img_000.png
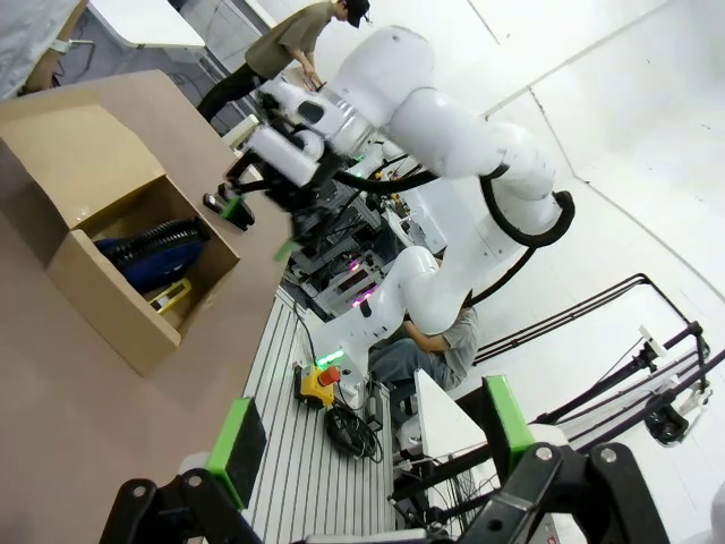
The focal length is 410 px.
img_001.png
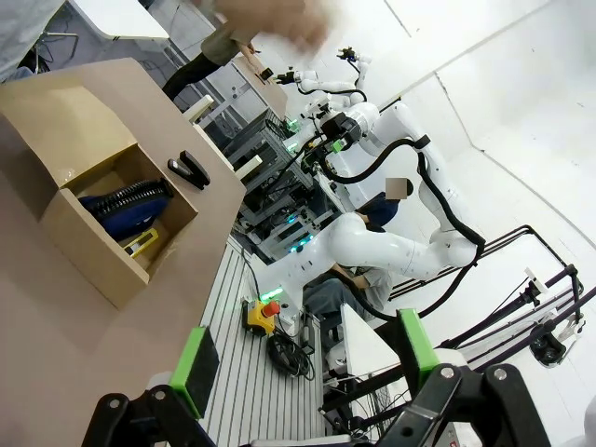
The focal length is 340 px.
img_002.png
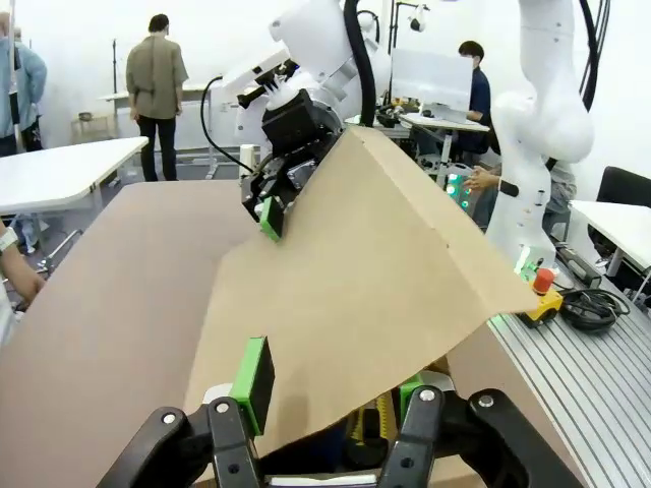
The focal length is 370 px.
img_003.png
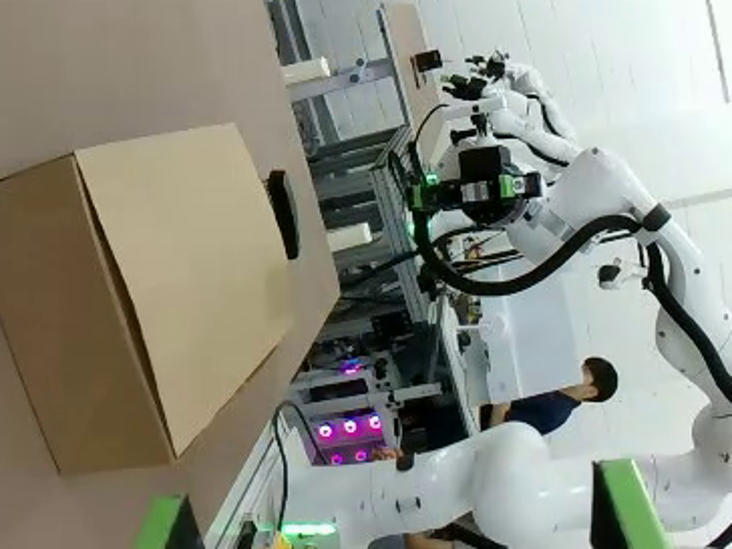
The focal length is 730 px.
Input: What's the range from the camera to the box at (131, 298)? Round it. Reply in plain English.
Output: The depth of the box at (131, 298) is 37 centimeters.
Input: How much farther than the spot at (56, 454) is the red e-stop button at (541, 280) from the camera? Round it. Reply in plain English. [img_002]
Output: Along the depth axis, the red e-stop button at (541, 280) lies beyond the spot at (56, 454) by 39 centimeters.
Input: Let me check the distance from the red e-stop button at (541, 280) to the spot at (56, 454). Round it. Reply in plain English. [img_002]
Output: The distance separating the red e-stop button at (541, 280) and the spot at (56, 454) is roughly 75 centimeters.
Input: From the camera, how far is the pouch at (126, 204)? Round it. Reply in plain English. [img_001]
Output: In camera coordinates, the pouch at (126, 204) has a depth of 45 centimeters.
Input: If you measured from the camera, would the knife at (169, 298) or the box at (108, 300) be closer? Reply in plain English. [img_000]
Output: In the comparison between the knife at (169, 298) and the box at (108, 300), the closer to the camera is the box.
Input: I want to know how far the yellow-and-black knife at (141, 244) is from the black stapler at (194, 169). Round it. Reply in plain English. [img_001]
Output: A string stretched from the yellow-and-black knife at (141, 244) to the black stapler at (194, 169) would measure 31 centimeters.
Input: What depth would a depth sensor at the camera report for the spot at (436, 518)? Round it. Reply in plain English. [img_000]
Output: The depth of the spot at (436, 518) is 89 centimeters.
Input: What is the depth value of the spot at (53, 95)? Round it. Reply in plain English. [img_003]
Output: The spot at (53, 95) has a depth from the camera of 47 centimeters.
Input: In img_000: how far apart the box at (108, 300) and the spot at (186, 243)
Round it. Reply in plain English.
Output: Taking depth into account, the box at (108, 300) and the spot at (186, 243) are 15 centimeters apart.
